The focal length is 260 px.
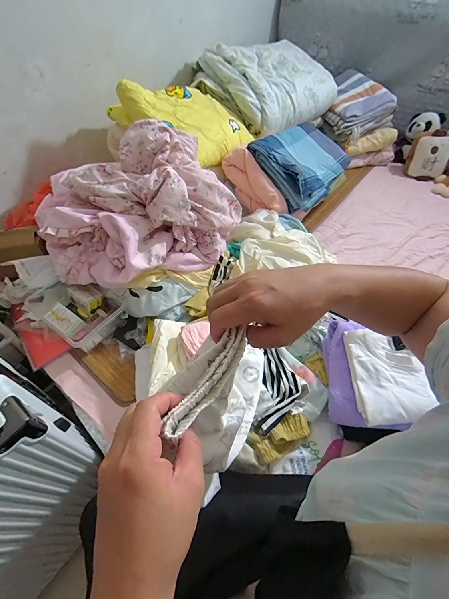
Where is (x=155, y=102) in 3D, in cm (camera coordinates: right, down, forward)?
(-21.5, -61.7, 83.0)

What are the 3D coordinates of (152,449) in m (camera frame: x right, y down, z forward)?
(-0.049, 0.102, 0.181)

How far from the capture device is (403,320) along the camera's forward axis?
12.50 inches

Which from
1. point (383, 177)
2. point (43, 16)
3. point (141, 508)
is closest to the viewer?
point (141, 508)

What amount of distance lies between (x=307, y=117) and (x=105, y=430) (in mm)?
1368

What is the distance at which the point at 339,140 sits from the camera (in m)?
1.280

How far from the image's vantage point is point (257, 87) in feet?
3.309

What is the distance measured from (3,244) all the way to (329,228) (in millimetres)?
1101

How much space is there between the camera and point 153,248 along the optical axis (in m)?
0.623

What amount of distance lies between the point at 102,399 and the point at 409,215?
133.8cm

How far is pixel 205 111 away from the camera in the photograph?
3.031ft

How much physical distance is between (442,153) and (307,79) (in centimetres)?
71.0

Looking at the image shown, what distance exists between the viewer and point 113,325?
72.8cm

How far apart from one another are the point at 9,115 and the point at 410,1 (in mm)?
1702

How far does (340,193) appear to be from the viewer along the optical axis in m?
1.209

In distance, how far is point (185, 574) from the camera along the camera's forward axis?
0.355 metres

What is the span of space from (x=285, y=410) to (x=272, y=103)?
109.9 cm

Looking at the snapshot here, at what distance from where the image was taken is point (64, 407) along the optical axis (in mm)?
682

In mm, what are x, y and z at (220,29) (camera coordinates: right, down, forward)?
(-21, -1469, 1441)

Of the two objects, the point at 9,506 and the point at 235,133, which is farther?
the point at 235,133

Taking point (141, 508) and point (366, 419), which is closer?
point (141, 508)

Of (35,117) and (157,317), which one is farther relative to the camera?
(35,117)

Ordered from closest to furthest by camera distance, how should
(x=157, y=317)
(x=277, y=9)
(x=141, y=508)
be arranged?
(x=141, y=508) → (x=157, y=317) → (x=277, y=9)
